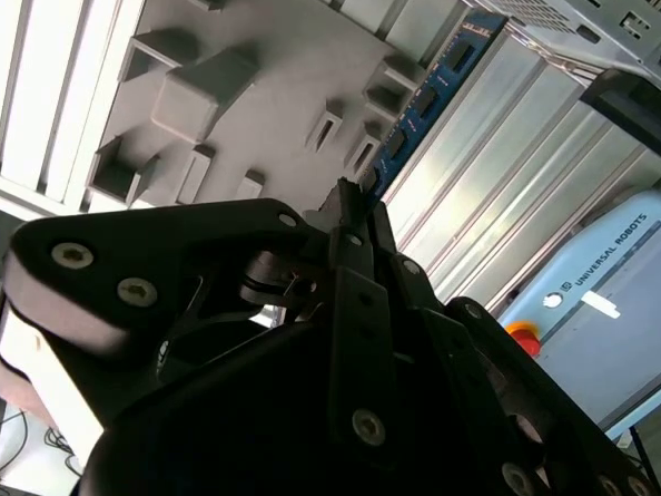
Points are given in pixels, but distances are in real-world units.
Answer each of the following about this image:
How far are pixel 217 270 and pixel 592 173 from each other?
381 millimetres

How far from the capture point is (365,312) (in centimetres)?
9.3

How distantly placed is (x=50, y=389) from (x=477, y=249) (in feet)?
1.297

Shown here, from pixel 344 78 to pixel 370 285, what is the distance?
27.1 centimetres

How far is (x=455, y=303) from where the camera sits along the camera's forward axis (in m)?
0.130

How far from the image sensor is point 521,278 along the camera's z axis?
43.4 cm

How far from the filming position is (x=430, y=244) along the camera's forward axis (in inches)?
16.47

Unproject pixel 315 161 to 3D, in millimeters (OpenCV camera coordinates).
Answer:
(-13, -73, 371)

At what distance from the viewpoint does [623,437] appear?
68.43 inches

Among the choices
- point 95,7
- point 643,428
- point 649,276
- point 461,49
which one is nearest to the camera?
point 461,49

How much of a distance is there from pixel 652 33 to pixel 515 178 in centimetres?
21.7

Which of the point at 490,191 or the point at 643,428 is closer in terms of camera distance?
the point at 490,191

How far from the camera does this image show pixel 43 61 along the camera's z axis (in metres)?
0.336

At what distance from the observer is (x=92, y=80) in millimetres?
343

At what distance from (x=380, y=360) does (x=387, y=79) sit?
0.279 m

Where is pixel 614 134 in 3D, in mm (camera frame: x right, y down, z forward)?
(234, -93, 362)

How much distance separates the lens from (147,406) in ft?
0.200

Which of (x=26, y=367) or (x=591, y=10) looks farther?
(x=591, y=10)

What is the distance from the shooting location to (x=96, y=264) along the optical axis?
76 millimetres

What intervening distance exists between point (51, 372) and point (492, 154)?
366 millimetres

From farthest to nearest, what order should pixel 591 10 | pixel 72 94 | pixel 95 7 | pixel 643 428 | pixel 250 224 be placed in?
pixel 643 428
pixel 72 94
pixel 95 7
pixel 591 10
pixel 250 224

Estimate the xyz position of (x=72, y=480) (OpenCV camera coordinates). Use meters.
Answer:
(-1.088, 0.983, 1.836)

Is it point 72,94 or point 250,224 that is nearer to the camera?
point 250,224
